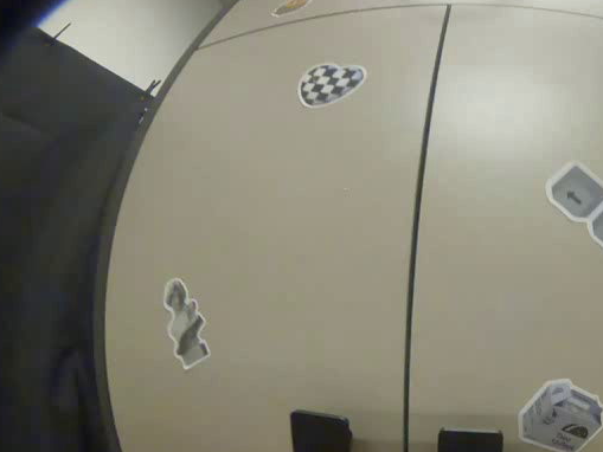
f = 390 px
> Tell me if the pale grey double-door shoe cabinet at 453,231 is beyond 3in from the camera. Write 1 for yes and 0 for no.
1
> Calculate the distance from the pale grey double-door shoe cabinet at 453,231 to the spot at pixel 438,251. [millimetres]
13mm
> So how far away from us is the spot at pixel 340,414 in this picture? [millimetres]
163mm
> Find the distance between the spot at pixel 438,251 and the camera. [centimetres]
16.8cm
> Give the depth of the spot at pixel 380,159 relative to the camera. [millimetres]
199mm
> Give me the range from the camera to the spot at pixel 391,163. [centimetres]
19.5cm
